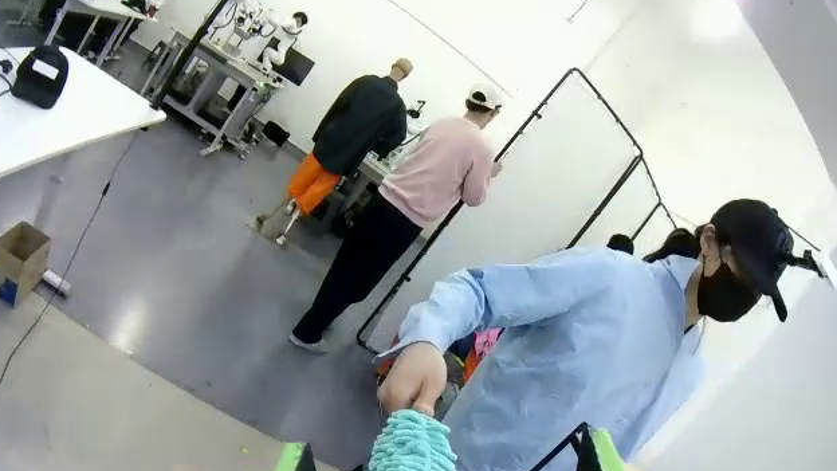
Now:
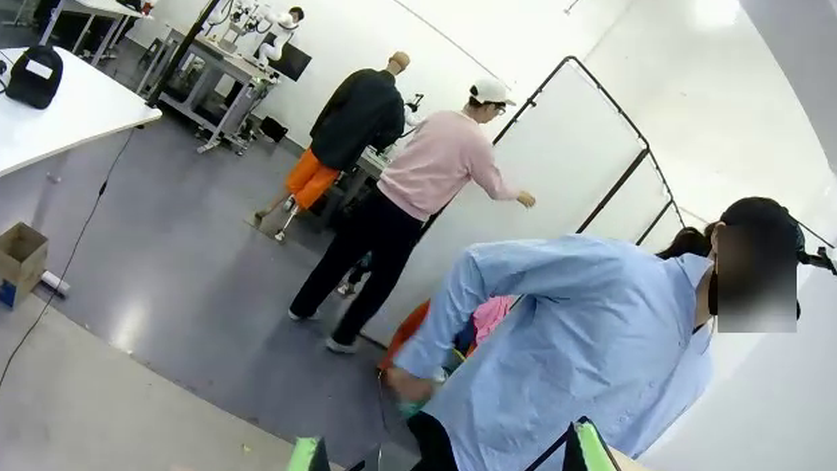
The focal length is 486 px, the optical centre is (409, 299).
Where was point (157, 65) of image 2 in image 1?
[161, 67]
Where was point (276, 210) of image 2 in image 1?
[278, 213]
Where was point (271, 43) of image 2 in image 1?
[275, 47]
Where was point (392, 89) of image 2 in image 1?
[395, 95]
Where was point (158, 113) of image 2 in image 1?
[163, 115]
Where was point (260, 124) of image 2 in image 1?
[263, 128]
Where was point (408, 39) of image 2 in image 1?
[411, 46]
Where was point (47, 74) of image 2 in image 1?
[53, 74]
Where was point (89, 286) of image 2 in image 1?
[90, 286]
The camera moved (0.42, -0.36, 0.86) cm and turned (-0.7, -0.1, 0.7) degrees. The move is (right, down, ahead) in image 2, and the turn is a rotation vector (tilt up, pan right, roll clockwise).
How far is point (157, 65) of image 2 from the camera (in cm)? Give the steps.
In image 1: (161, 67)
Lens distortion: too large to triangulate
Estimated depth: about 423.5 cm
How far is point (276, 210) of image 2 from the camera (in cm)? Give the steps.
In image 1: (278, 213)
Lens distortion: small
With the camera's turn undone = (278, 213) rotated by (0.7, 0.1, -0.7) degrees = (278, 209)
Shift in x = 278 - 276 = 2 px, too small to triangulate
Estimated depth: about 386.2 cm
